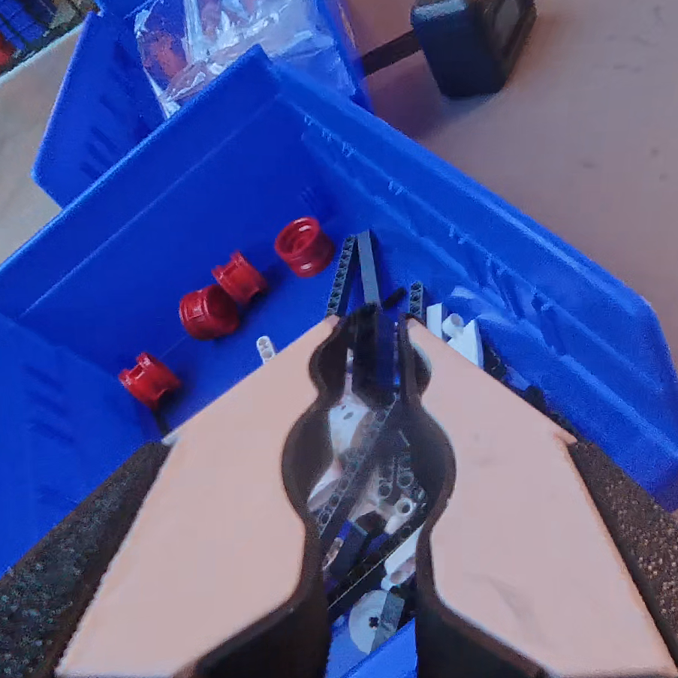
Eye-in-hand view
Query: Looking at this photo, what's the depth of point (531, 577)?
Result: approx. 70 millimetres
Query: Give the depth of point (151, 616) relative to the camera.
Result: approx. 69 millimetres
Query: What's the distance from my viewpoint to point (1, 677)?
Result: approx. 63 millimetres
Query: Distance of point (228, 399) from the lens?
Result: approx. 107 millimetres
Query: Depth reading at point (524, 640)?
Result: approx. 63 millimetres
